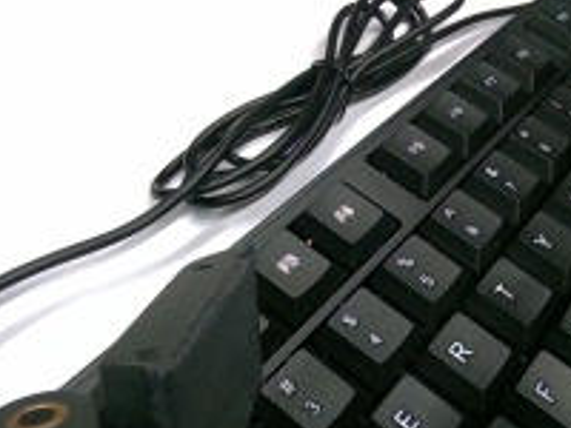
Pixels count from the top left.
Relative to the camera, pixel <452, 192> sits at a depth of 15 centimeters.
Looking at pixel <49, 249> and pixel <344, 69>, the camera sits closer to pixel <49, 249>.
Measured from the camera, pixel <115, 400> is 7 centimeters away.
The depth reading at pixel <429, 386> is 12 centimeters.
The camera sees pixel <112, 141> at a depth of 19 centimeters.
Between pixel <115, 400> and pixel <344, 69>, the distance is 14 centimeters.
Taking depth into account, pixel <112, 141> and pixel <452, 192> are 10 centimeters apart.
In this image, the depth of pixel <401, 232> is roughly 14 centimeters.
